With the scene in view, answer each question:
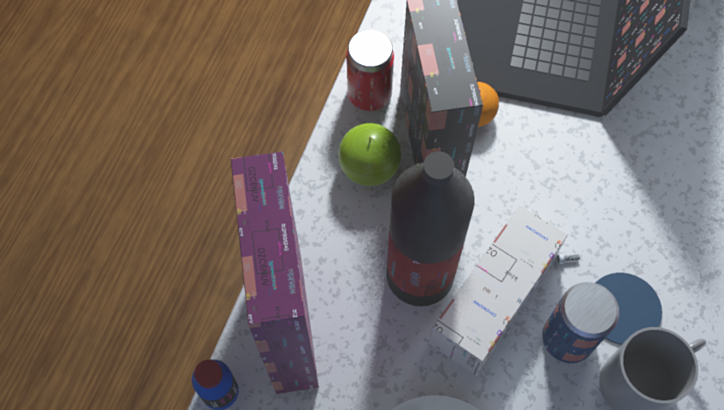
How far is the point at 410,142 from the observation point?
1237 mm

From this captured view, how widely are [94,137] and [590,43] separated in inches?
48.13

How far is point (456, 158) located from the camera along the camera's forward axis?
113.0cm

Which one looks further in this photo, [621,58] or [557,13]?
[557,13]

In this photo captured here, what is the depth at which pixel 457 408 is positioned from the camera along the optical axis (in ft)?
3.513

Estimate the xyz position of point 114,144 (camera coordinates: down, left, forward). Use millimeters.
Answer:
(-138, 566, 2055)

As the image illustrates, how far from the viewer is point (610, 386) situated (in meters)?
1.055

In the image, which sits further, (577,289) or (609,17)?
(609,17)

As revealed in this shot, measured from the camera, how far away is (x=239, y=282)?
191.8cm

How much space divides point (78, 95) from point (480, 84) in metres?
1.220

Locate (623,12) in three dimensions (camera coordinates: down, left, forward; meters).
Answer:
(-0.274, -0.372, 1.275)

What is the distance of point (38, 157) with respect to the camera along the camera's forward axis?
204.1 centimetres

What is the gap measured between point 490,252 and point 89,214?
3.831 feet

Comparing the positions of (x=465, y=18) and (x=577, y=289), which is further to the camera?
(x=465, y=18)

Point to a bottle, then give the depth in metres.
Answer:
(428,230), 0.923 metres

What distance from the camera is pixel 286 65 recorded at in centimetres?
214.2

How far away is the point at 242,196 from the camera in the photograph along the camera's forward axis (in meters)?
0.880

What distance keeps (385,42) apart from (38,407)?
1122mm
